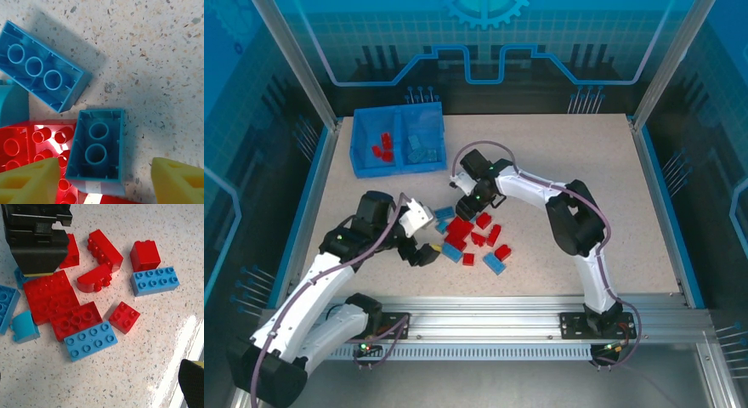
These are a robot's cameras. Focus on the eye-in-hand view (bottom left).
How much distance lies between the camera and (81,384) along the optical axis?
0.794ft

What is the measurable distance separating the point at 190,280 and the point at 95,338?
0.596ft

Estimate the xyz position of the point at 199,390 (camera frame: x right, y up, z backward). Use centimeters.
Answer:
(4.0, -3.5, -8.2)

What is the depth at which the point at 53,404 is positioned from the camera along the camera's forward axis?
9.09 inches

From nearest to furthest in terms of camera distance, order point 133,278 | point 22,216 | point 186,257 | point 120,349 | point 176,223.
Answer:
point 22,216
point 120,349
point 133,278
point 186,257
point 176,223

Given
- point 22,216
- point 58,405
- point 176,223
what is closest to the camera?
point 22,216

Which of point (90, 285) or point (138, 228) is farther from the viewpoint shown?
point (138, 228)

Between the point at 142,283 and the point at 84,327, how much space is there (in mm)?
104

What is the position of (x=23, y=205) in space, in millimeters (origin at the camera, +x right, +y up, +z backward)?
(-71, 90, -160)

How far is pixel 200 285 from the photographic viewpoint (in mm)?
308

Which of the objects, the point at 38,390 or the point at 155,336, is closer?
the point at 38,390

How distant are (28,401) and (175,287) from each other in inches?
10.07

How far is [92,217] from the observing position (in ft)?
1.094

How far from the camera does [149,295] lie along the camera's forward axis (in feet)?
0.963

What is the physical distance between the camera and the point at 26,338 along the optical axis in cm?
23.4

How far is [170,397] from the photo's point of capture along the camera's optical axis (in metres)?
0.249

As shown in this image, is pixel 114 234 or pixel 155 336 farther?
pixel 114 234

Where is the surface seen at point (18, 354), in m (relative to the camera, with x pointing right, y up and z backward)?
(-0.112, -0.066, -0.245)

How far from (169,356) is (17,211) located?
0.249 m

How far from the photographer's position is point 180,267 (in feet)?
1.036

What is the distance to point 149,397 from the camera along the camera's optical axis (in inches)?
9.68

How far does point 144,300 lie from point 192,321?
0.076 m

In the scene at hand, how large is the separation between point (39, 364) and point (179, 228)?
32.4 centimetres
